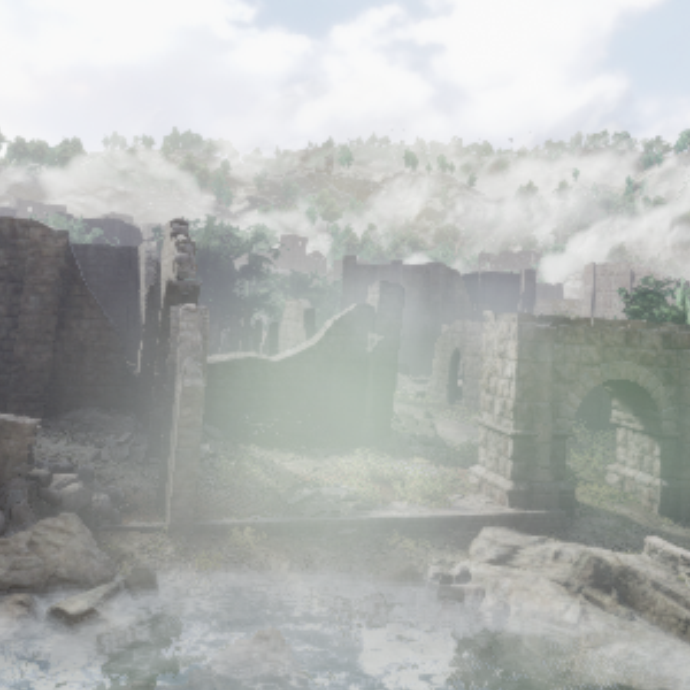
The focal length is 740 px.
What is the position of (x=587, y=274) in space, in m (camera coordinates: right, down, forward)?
(23.08, -6.66, 67.55)

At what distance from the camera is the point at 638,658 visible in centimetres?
1629

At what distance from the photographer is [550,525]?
74.6 feet

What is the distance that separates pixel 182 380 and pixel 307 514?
5.34 meters

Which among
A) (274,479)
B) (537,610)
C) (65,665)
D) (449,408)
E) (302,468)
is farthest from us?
(449,408)

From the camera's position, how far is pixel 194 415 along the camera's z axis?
19757 millimetres

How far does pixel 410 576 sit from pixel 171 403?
7718 mm

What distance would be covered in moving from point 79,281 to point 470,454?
16739 millimetres

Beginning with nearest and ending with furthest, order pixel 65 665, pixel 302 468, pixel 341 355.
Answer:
pixel 65 665 < pixel 302 468 < pixel 341 355

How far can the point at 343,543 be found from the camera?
815 inches

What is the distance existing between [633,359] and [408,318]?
52656 millimetres

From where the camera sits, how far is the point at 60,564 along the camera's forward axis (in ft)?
56.2

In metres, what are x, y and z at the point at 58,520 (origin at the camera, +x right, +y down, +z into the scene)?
(-6.30, 3.81, 17.81)

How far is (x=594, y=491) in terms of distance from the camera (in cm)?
2621

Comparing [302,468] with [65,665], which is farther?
[302,468]

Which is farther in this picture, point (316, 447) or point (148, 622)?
point (316, 447)

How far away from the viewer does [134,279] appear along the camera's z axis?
39.0m

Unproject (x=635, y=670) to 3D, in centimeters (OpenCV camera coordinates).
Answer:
(616, 673, 1596)

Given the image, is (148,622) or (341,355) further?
(341,355)

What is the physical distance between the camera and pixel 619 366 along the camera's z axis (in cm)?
2424

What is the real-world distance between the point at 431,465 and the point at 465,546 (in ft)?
22.8

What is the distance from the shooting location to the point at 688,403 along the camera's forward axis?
24.8 m

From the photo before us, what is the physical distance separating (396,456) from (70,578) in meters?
15.1
